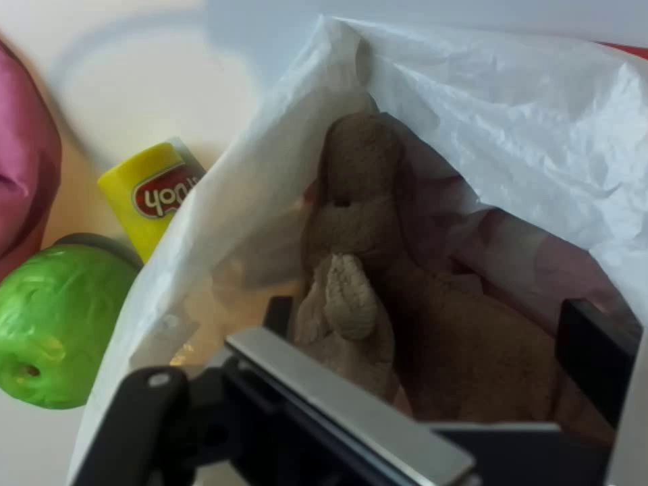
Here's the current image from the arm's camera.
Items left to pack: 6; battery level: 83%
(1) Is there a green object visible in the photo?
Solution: Yes, there is.
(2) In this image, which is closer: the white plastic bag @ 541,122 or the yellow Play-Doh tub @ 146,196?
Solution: The white plastic bag
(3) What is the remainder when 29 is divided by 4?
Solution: The remainder is 1.
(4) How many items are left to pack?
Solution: 6 items
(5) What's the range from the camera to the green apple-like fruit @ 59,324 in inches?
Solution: Approximately 9.0 inches
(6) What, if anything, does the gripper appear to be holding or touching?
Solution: Nothing clearly held; it is at the open bag.
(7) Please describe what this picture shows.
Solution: A dark gripper is positioned over an open white plastic bag containing a brown plush-like object, with several colourful items lying on a pale surface to the left.
